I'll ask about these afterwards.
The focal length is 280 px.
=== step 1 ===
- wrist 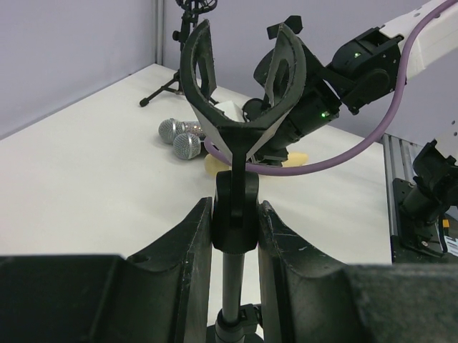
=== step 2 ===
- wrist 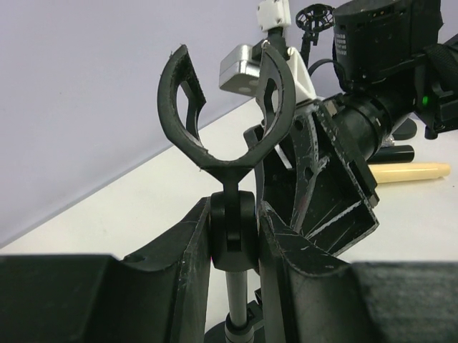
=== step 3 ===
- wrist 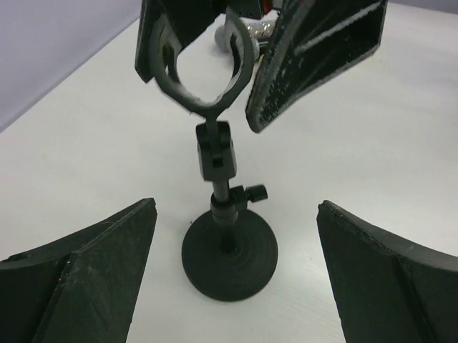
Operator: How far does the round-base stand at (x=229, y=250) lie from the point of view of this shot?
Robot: I'd estimate 322 mm.
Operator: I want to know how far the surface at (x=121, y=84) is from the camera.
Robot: That's 516 mm.
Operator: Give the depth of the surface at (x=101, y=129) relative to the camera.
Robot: About 457 mm.
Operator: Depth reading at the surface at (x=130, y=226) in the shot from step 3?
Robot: Estimated at 116 mm.
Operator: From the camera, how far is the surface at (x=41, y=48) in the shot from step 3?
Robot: Roughly 506 mm.
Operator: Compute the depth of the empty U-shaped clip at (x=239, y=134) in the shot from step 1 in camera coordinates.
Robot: Close to 99 mm.
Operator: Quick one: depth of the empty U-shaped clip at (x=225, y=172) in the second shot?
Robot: It's about 110 mm away.
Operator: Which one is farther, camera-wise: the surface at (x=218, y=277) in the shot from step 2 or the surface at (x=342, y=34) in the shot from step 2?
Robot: That would be the surface at (x=218, y=277) in the shot from step 2.
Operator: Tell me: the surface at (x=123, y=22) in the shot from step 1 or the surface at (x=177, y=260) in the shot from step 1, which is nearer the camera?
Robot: The nearer one is the surface at (x=177, y=260) in the shot from step 1.
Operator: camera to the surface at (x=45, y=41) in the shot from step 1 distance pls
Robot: Roughly 537 mm from the viewpoint.
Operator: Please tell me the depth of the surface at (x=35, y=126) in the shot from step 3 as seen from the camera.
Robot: The surface at (x=35, y=126) in the shot from step 3 sits about 467 mm away.
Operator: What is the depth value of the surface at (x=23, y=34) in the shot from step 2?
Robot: 400 mm from the camera.
